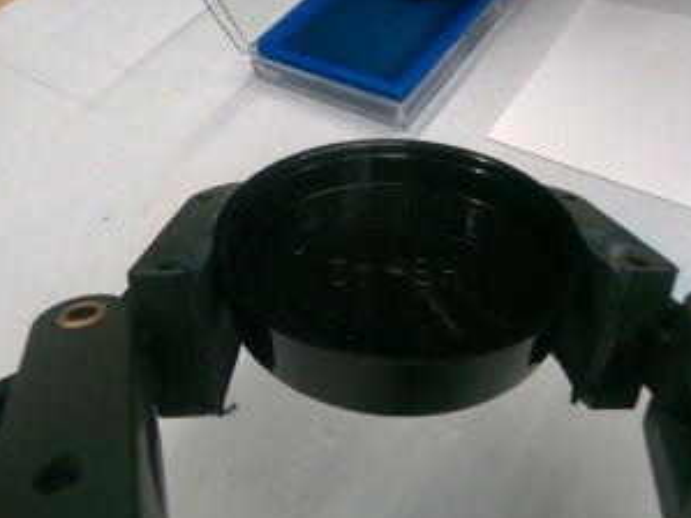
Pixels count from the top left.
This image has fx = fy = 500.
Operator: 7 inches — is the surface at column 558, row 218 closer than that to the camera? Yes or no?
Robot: yes
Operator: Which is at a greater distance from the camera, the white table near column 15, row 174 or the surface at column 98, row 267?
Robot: The white table near column 15, row 174 is more distant.
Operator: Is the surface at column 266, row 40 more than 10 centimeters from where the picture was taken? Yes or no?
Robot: yes
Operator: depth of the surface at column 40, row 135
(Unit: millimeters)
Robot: It's about 253 millimeters away.
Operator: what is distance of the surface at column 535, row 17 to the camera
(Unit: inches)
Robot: Roughly 9.5 inches.
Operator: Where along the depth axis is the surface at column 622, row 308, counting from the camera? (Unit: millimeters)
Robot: About 78 millimeters.
